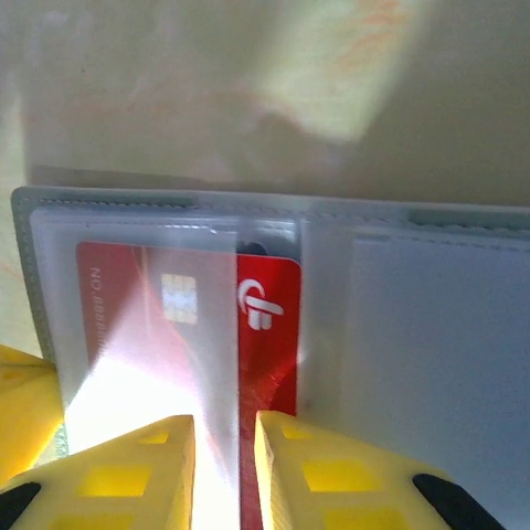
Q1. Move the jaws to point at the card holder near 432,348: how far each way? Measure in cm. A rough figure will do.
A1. right by 4 cm; up by 3 cm

